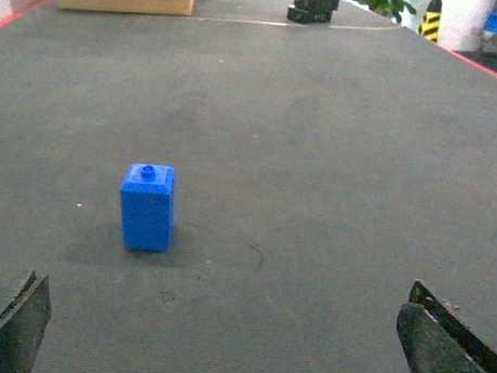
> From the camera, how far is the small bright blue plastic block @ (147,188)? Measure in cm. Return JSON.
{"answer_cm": 39.1}
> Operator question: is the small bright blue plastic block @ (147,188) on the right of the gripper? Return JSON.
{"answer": false}
